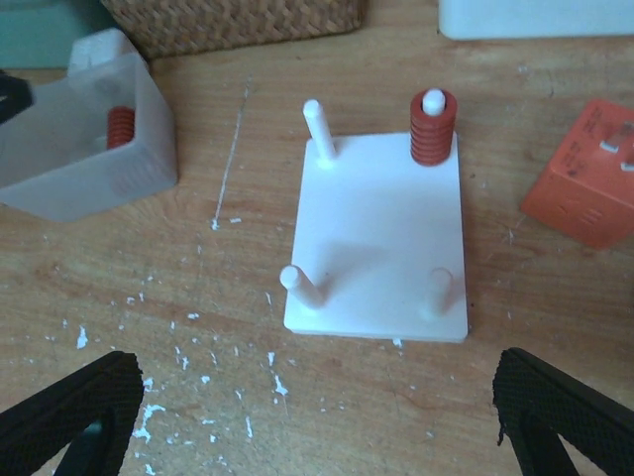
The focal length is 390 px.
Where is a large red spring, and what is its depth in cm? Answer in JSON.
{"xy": [432, 131], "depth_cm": 25.1}
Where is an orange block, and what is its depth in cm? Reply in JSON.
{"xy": [581, 195], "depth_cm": 22.0}
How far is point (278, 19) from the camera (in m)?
0.368
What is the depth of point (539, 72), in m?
0.319
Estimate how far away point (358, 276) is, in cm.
26.9
